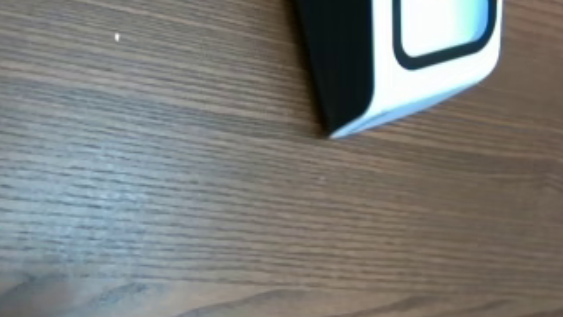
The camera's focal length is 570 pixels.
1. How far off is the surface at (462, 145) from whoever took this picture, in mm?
Around 396mm.
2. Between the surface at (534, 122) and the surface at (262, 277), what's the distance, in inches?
About 9.7in, straight-line.
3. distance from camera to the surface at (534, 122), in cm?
The depth is 43.6cm.
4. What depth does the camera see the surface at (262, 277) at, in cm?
It's 30.6cm away.
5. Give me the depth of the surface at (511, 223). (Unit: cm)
About 41.3cm from the camera.
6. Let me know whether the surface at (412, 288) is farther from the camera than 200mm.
Yes.
